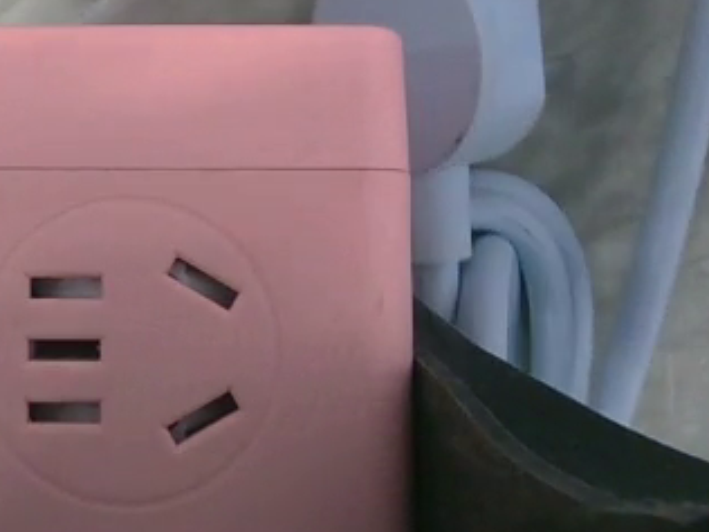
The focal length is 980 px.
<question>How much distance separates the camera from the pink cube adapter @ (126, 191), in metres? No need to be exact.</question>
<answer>0.09 metres</answer>
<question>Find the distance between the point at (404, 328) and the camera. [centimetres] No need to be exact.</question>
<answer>10 centimetres</answer>
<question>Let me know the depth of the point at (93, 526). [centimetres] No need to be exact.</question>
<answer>10 centimetres</answer>
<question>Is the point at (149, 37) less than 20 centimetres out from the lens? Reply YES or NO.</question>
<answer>YES</answer>
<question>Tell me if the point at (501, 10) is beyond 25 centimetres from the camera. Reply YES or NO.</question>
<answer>NO</answer>
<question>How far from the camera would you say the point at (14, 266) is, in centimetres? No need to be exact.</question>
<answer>9 centimetres</answer>
